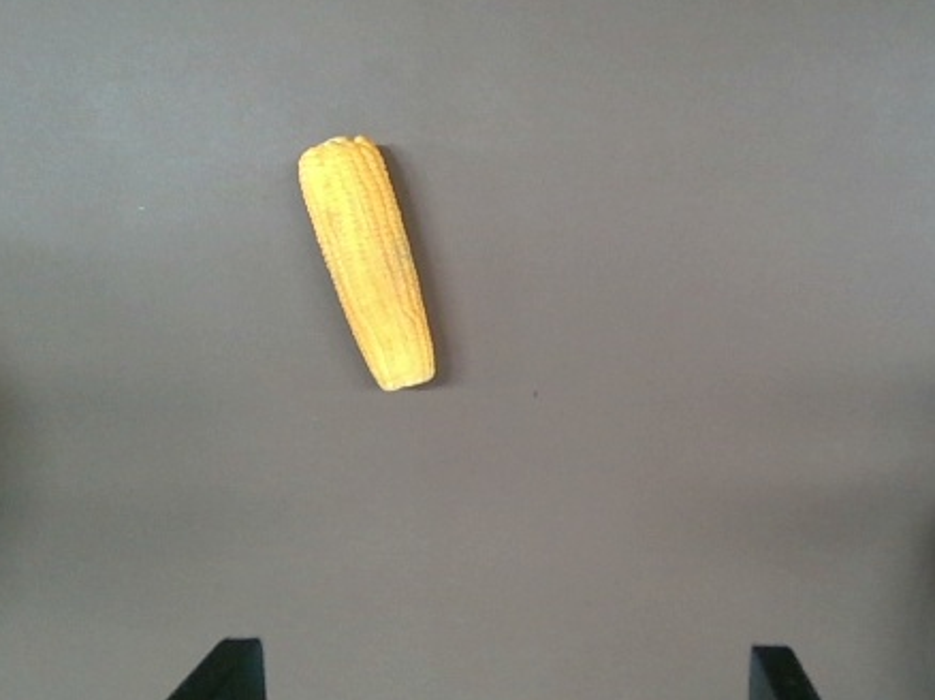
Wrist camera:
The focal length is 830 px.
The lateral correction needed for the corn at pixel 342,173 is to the left.
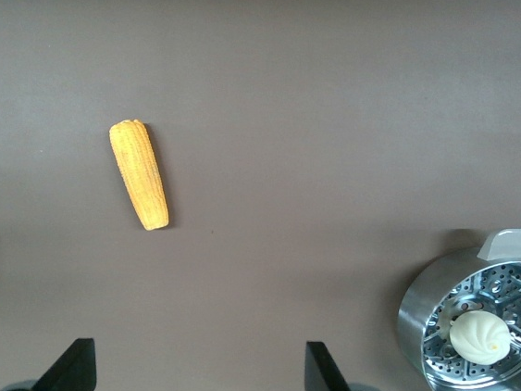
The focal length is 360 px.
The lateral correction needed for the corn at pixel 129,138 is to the left.
